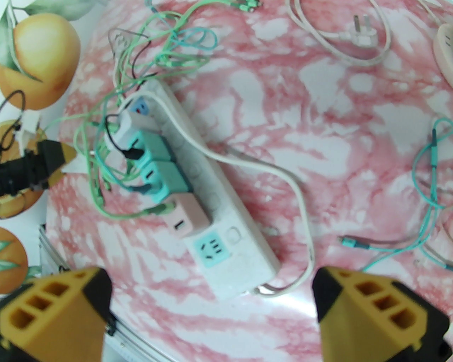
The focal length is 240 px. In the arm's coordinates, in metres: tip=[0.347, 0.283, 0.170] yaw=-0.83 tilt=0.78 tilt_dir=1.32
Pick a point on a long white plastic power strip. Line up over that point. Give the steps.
Long white plastic power strip: at (248, 255)
Where the gripper would land: (289, 237)
Offset right in the image ≈ -0.037 m
Offset up in the image ≈ -0.015 m
Image right, in the arm's axes = (cos(yaw), sin(yaw)) = (cos(-0.83), sin(-0.83)) = (0.675, -0.738)
Image up, in the arm's axes = (-sin(yaw), cos(yaw)) = (0.738, 0.675)
Move = offset right · image right + offset up · image up = -0.037 · (0.675, -0.738) + (-0.015) · (0.738, 0.675) = (-0.036, 0.017) m
Target = tip + move = (0.347, 0.283) + (-0.036, 0.017) = (0.311, 0.300) m
Distance to move = √((-0.036)² + 0.017²) = 0.040 m
Lined up to begin with (within 0.02 m)? 0.040 ≥ 0.02, so no
